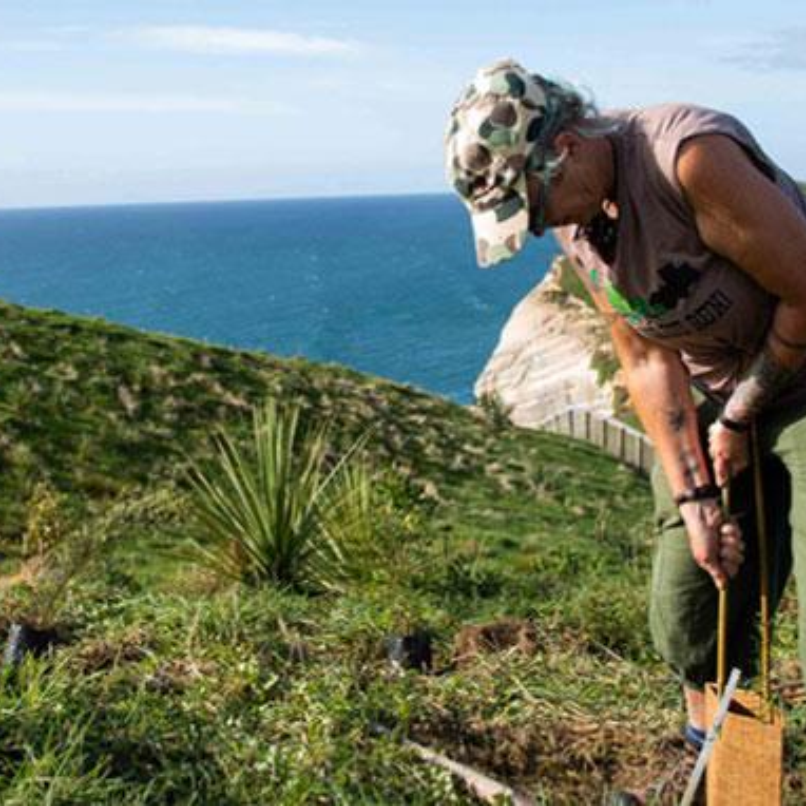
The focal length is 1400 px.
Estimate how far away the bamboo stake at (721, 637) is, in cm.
322.5
